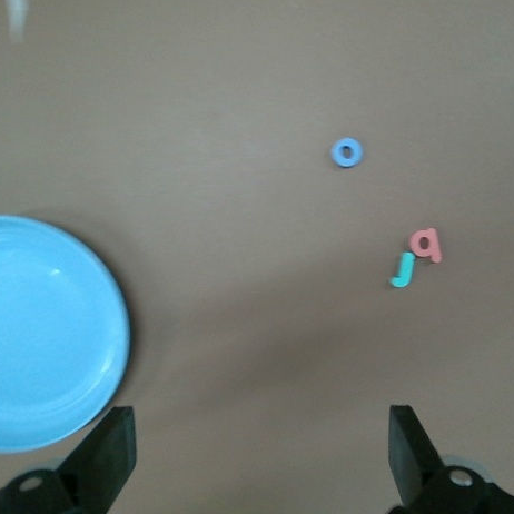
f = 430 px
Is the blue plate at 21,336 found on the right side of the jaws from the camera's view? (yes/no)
No.
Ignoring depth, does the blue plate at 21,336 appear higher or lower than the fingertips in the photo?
Higher.
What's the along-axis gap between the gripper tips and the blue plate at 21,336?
Approximately 20.4 centimeters.
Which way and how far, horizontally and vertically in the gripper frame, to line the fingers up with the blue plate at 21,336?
Left: 22.3 centimeters; down: 2.9 centimeters.
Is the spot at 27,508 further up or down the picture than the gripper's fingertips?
Down.
